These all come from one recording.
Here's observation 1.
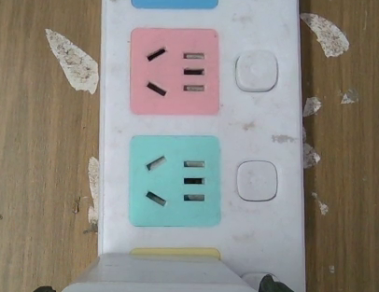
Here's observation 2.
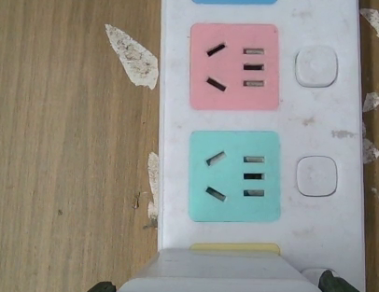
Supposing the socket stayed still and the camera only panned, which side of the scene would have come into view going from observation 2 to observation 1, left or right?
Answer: right
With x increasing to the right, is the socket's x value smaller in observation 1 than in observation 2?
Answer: yes
